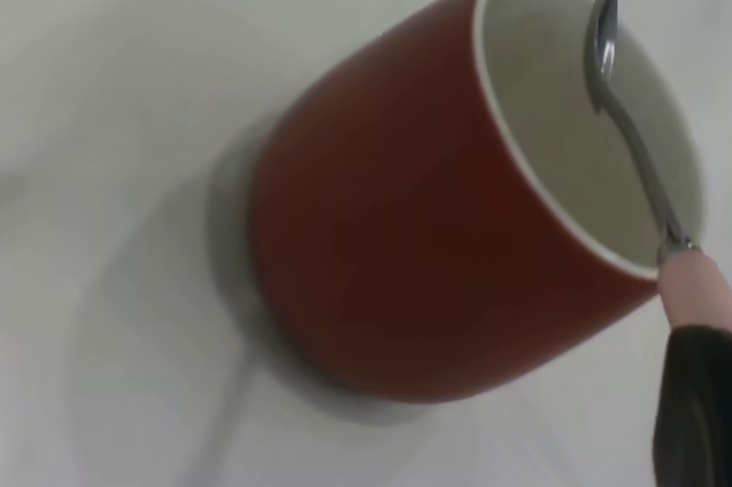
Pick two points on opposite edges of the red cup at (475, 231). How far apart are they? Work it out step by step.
Actual span: about 8.7 cm
Endpoints: (369, 45), (548, 359)
Apparent span = sqrt((548 - 369)^2 + (359 - 45)^2) = 361 px
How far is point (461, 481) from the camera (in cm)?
27.3
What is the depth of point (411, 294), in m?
0.224
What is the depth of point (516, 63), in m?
0.258
